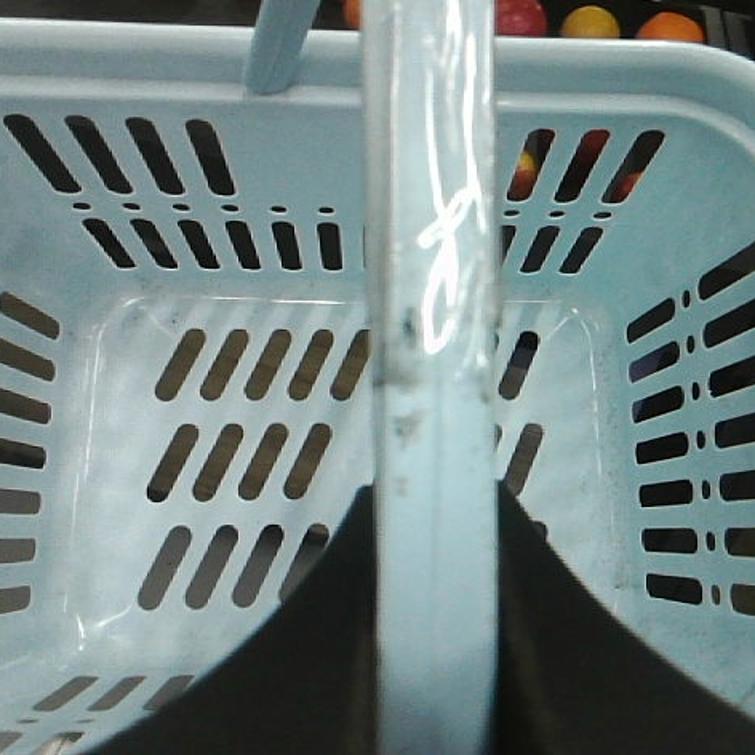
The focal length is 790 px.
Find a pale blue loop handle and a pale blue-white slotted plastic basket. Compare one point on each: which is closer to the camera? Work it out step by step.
Pale blue loop handle: pixel (434, 227), depth ≈ 8.9 cm
Pale blue-white slotted plastic basket: pixel (643, 67), depth ≈ 21.5 cm
Depths: 8.9 < 21.5
Closer: pale blue loop handle
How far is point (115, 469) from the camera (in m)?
0.321
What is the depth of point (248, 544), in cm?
31.7
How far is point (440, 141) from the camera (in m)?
0.091
